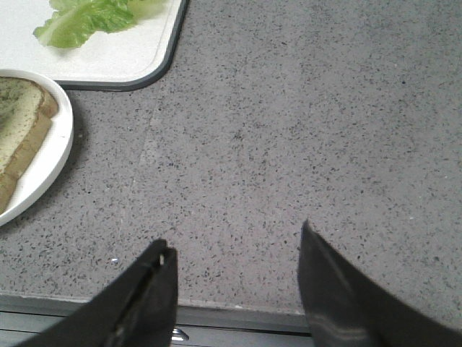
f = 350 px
> For alignment with the board seen at (x=138, y=61), what lateral step should the arm take?
a. left: 10.0cm b. right: 10.0cm
a
> With 12cm more along my pointing direction, would I still be short of the board seen at (x=138, y=61)?
a. Yes b. No
a
